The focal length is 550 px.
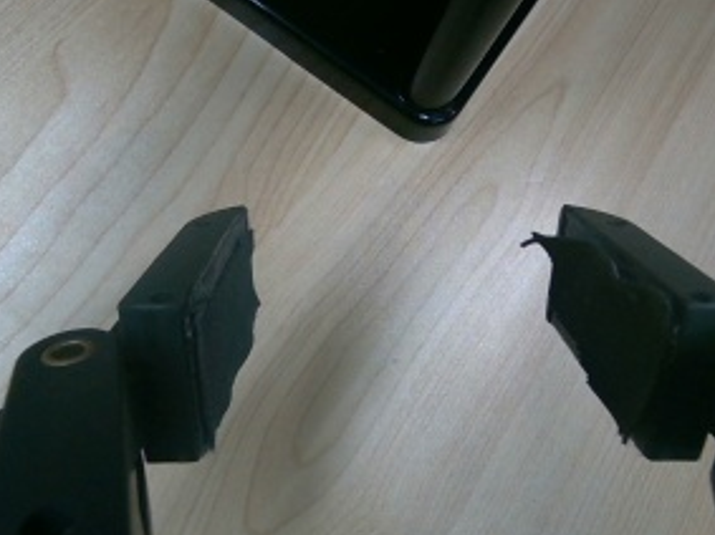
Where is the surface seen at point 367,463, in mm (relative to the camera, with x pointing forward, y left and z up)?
(157, -3, -55)

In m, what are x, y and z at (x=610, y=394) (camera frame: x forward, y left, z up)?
(0.085, -0.039, -0.020)

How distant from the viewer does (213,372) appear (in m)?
0.08

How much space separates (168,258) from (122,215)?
0.08 metres

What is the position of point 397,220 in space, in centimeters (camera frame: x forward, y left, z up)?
(17.1, -1.3, 1.5)

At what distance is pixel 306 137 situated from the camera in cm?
17.1

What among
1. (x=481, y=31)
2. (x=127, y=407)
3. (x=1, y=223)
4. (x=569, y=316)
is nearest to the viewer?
(x=127, y=407)

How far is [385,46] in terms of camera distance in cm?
16.9

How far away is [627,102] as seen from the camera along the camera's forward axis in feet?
0.64

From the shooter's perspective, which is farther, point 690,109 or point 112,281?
point 690,109

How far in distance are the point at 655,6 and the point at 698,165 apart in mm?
65

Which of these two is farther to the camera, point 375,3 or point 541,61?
point 541,61

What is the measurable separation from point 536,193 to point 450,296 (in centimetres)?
4.7

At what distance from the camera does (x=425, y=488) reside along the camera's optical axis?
0.16 m

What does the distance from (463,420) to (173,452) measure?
0.10 metres

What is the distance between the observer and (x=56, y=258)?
0.500 ft

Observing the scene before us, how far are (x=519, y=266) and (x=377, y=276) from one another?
0.153 feet

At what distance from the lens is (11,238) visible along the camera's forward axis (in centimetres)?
15.1

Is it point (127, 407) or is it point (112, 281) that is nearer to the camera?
point (127, 407)

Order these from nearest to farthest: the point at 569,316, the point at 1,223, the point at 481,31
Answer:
the point at 569,316
the point at 481,31
the point at 1,223

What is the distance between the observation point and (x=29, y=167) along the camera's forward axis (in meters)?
0.15

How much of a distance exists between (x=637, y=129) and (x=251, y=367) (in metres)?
0.16

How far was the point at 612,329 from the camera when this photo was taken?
0.272 feet
